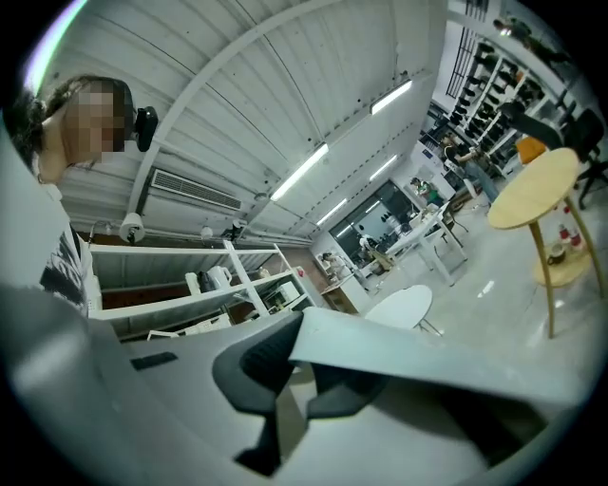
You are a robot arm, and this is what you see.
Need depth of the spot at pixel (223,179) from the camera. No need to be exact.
181 cm
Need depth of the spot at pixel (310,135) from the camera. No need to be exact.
200 cm
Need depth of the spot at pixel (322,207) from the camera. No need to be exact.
419 cm
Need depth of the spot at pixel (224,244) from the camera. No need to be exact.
146 cm
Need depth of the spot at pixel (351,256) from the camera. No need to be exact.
524 cm
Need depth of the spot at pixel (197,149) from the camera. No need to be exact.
124 cm
